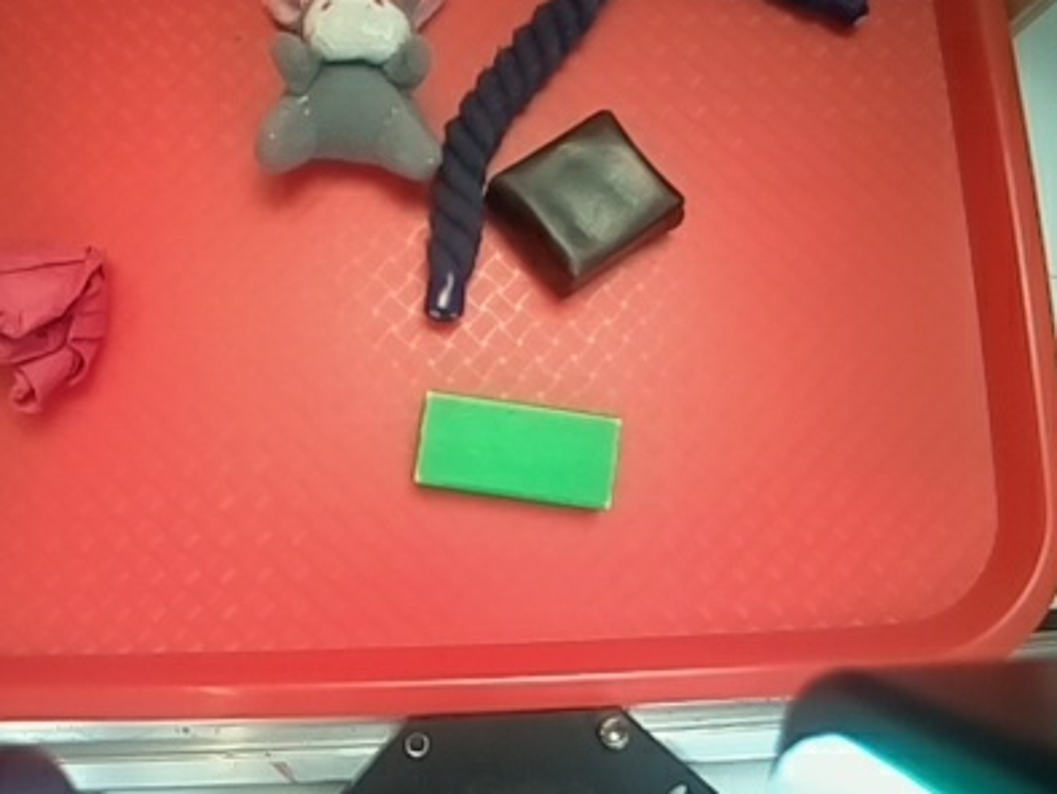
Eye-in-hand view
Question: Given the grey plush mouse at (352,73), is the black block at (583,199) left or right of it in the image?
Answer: Right

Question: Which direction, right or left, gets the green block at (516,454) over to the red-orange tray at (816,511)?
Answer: Right

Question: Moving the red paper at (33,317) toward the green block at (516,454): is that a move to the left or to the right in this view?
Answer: Right

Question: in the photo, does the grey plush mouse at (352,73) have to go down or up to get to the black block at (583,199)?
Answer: Down

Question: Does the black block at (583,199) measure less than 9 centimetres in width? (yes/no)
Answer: Yes

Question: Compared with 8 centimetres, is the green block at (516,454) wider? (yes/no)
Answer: No

